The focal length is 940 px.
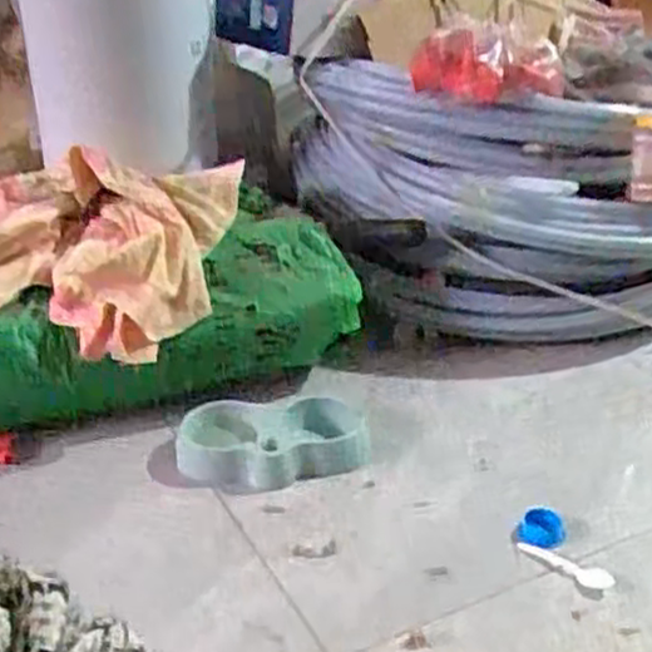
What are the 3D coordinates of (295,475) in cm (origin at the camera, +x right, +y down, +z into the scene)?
(-4.6, 22.3, 140.7)

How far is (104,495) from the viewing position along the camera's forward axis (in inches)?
52.87

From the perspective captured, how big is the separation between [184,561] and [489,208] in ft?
2.799

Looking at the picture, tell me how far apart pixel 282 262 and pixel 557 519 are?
0.592 m

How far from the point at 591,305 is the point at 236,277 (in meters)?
0.700

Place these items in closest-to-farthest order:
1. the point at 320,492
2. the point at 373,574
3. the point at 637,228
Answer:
1. the point at 373,574
2. the point at 320,492
3. the point at 637,228

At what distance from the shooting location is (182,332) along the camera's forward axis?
145.3cm

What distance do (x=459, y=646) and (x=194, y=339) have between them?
23.70 inches

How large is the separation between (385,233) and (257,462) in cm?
56.2

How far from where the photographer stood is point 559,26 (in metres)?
1.994

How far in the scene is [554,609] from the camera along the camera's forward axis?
1206 millimetres

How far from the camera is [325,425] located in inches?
56.44

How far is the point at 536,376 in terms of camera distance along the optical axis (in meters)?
1.726

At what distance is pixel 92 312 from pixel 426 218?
65.6 centimetres

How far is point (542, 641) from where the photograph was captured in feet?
3.832

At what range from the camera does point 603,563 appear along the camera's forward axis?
1.276 m

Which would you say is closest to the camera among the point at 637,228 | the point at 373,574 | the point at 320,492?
the point at 373,574

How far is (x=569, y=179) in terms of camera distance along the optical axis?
1.790 m

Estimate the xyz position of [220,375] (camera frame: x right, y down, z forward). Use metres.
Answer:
(-0.170, 0.079, 1.501)

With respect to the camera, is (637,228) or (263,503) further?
(637,228)

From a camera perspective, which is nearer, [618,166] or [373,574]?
[373,574]

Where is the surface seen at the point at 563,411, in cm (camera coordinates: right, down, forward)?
(40.2, 14.5, 162.0)

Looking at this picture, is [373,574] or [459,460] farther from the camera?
[459,460]
